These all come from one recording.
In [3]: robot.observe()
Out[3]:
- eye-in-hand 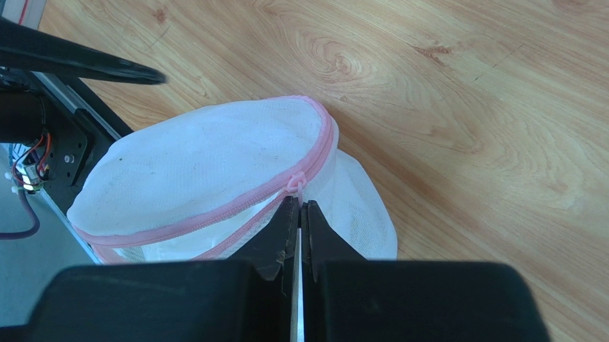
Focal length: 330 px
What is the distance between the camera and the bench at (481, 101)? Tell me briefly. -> I'd estimate 20.7 cm.
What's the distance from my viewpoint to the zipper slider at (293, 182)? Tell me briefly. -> The depth is 14.0 cm.
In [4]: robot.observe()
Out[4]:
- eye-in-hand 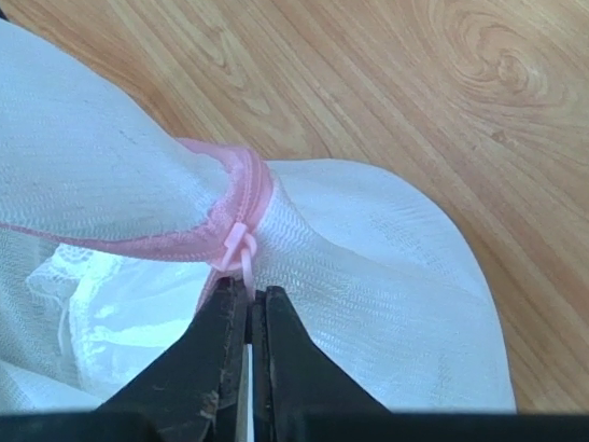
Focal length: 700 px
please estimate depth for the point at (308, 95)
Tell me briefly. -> It's 31.1 cm away.
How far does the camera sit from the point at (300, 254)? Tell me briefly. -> Estimated at 15.6 cm.
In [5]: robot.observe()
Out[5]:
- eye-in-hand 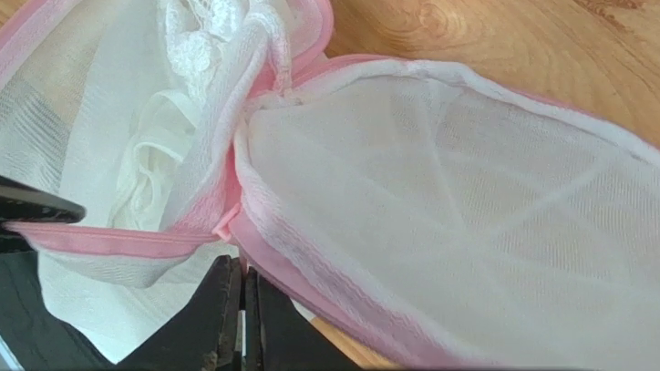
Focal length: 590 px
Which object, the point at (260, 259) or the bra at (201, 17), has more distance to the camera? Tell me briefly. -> That's the bra at (201, 17).
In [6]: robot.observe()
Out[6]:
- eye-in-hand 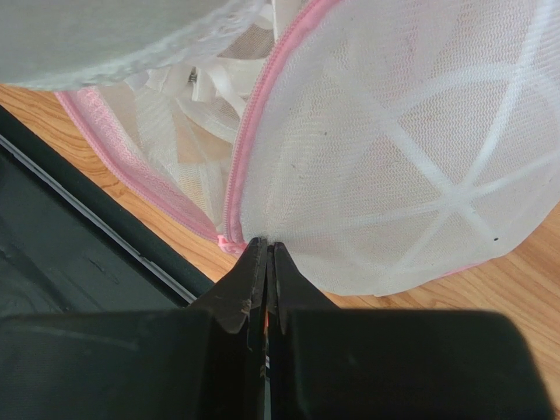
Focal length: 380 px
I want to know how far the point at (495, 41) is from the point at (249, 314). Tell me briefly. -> It's about 9.9 cm.
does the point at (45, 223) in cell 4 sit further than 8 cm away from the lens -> yes
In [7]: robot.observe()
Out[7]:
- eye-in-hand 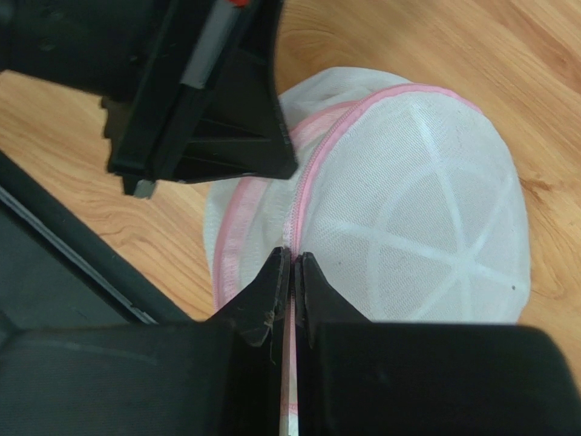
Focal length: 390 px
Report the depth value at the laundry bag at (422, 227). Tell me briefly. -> That's 18.3 cm.
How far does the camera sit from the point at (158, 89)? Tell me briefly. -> The camera is 11.9 cm from the point at (158, 89).
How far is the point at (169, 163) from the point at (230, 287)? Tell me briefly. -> Best guess: 8.5 cm.
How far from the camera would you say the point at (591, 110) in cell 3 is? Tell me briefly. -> Somewhere near 18.4 cm.
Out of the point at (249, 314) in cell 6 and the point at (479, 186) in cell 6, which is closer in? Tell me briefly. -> The point at (249, 314) in cell 6 is the nearer one.
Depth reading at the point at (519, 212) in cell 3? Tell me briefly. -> It's roughly 20.1 cm from the lens.
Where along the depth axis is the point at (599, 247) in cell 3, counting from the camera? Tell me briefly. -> It's 18.5 cm away.
